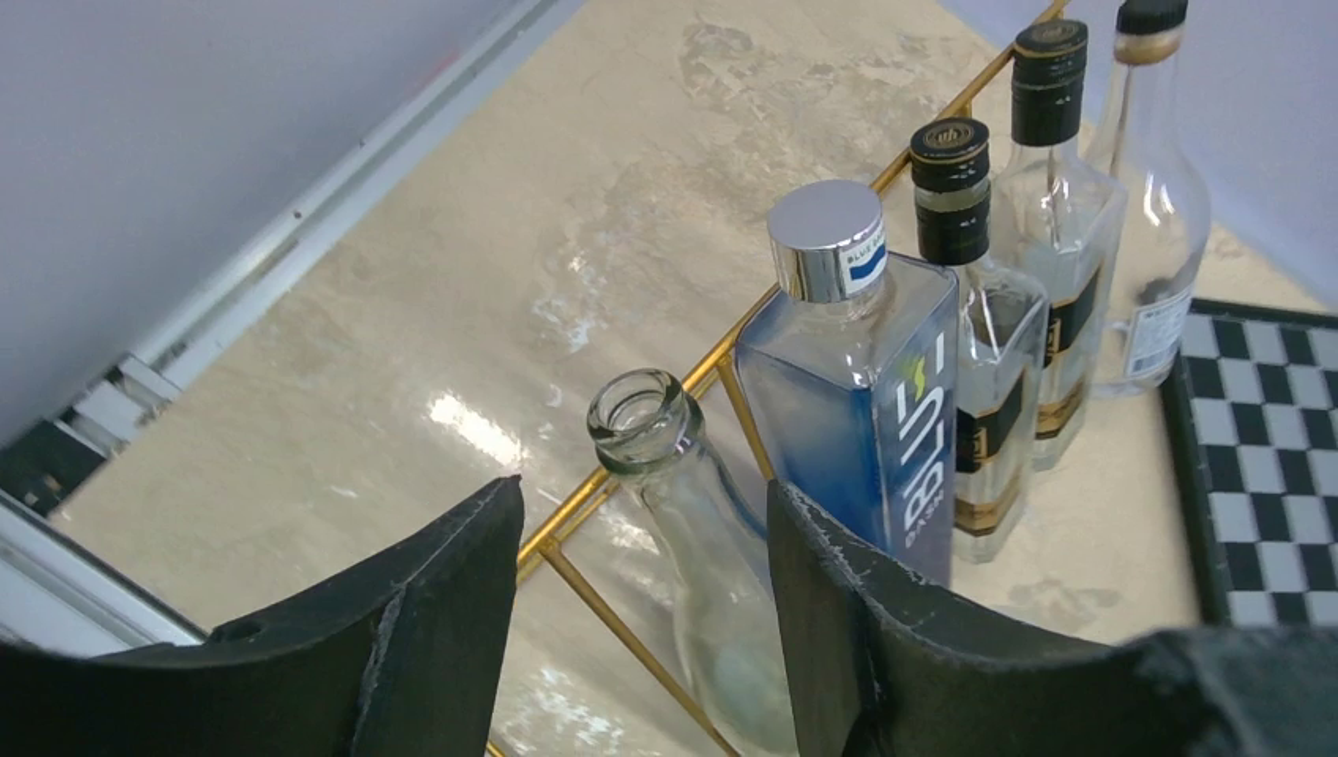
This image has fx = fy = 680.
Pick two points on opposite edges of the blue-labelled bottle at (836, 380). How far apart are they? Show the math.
Physical size ≈ 7.8 cm
Edges: (740, 379), (953, 383)
Size in pixels = √((953 - 740)² + (383 - 379)²) = 213 px
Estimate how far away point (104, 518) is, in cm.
35.2
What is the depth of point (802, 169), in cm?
51.4
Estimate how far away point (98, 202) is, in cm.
33.3
